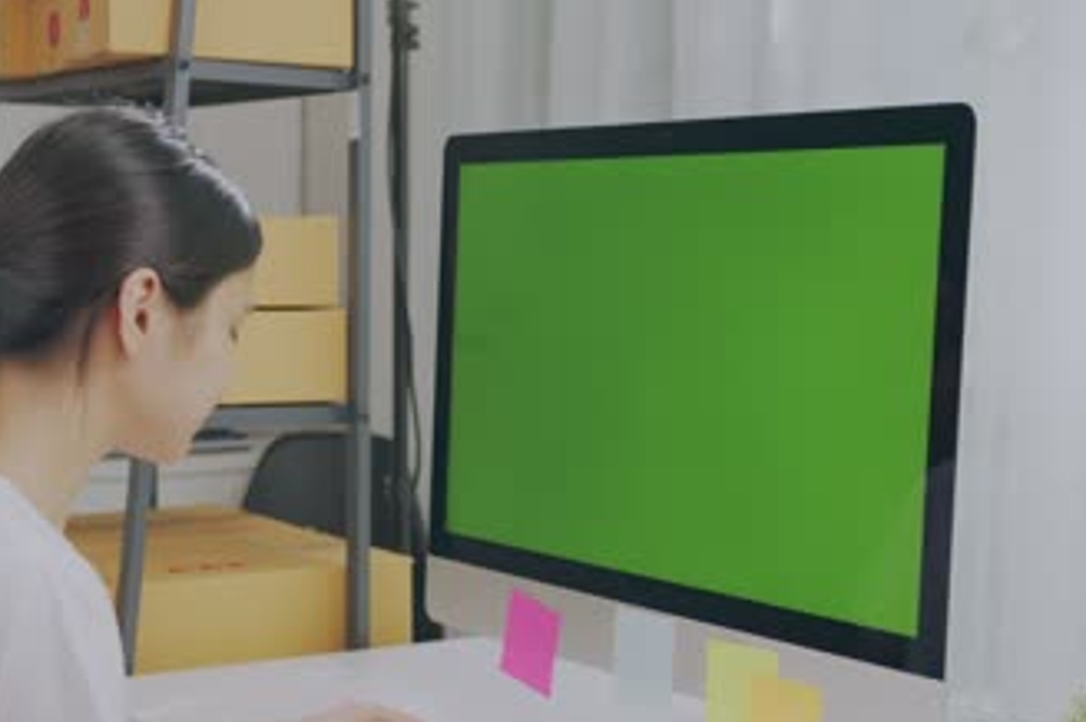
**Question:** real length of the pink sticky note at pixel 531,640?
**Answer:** 0.10 metres or so.

